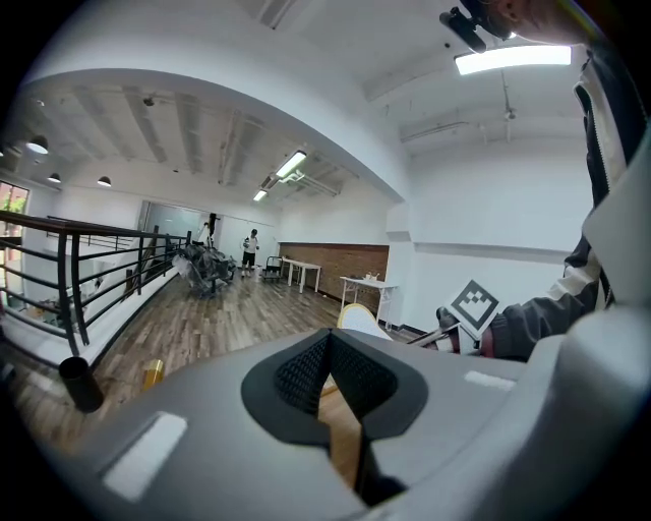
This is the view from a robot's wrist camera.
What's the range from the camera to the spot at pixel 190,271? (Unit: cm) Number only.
199.0
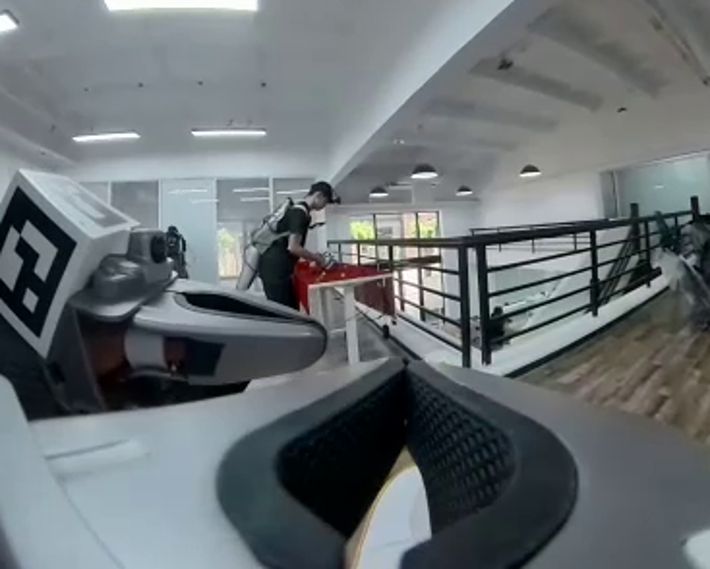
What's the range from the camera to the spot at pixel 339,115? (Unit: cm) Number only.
438.8
